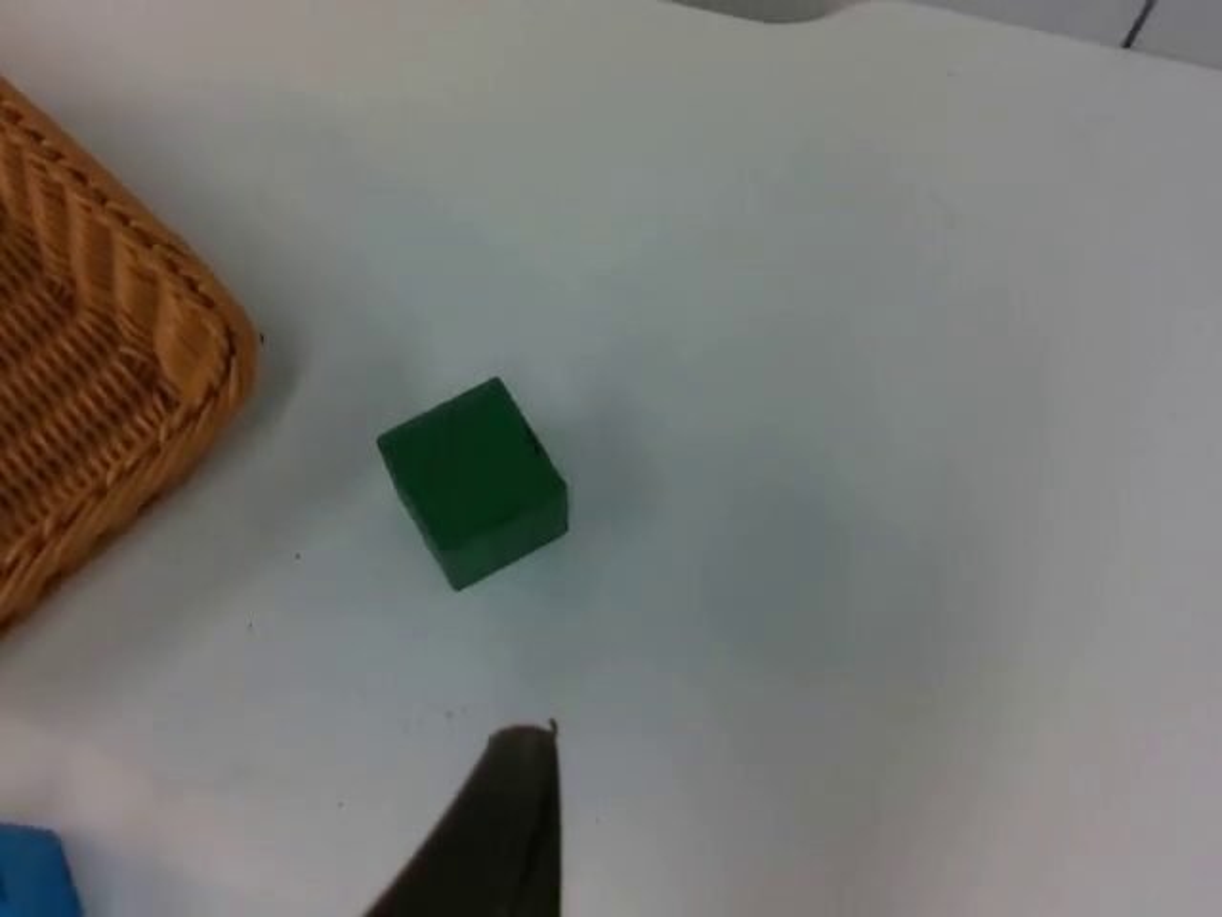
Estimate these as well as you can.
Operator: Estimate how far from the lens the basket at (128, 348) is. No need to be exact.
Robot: 45 centimetres
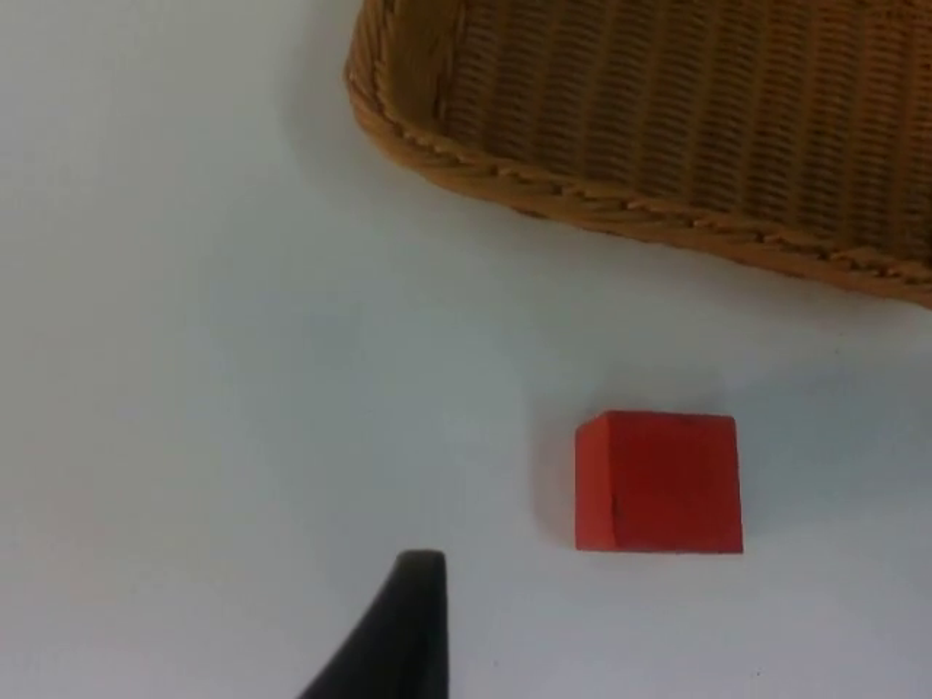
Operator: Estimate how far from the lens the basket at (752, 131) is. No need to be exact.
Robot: 40 centimetres
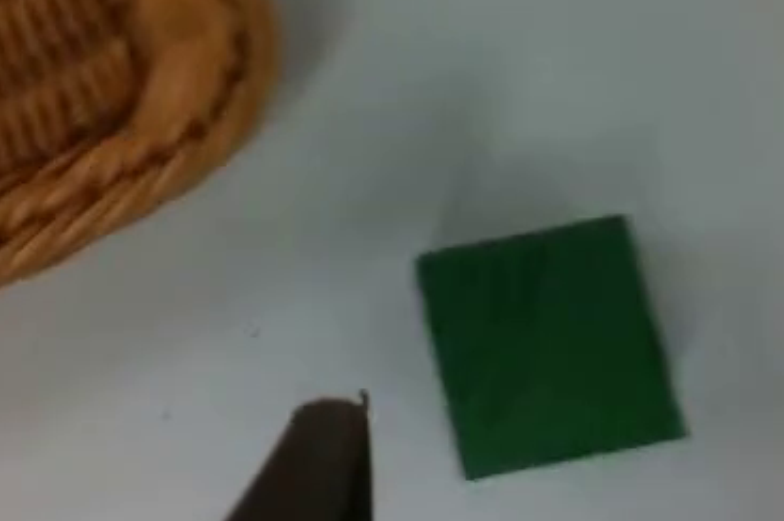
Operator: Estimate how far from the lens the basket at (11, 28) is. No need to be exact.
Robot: 33 centimetres
